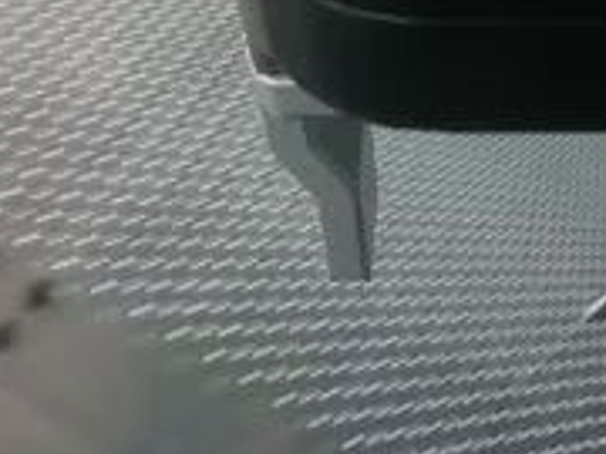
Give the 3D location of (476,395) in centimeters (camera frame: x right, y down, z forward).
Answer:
(9.8, 9.6, 57.6)

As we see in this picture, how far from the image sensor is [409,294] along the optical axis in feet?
2.002

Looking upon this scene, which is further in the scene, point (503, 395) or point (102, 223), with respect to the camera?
point (503, 395)

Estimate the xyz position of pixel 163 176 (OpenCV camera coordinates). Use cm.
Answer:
(-7.4, -2.7, 56.9)

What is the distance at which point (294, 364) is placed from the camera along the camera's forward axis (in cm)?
51.8

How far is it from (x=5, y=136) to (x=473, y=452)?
286mm

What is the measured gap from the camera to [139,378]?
1.520ft

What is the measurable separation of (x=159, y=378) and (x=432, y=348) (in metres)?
0.179

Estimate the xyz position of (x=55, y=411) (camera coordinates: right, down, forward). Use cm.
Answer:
(-9.7, 7.4, 43.0)

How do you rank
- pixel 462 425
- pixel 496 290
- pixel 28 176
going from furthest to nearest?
1. pixel 496 290
2. pixel 462 425
3. pixel 28 176

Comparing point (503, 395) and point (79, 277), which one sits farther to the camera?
point (503, 395)

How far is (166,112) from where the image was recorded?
0.612 metres

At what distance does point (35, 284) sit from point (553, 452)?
296 mm

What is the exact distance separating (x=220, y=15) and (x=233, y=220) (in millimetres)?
208

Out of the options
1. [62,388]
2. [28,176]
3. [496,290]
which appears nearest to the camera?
[62,388]

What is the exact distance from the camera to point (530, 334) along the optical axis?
0.647 meters

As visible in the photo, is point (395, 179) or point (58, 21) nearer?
point (58, 21)

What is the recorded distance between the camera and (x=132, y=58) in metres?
0.633

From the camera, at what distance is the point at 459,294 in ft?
2.096

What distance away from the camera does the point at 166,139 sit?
23.43 inches

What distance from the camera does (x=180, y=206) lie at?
56.0 centimetres

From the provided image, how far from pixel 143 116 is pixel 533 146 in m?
0.380

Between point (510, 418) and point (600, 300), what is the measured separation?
17.4 centimetres
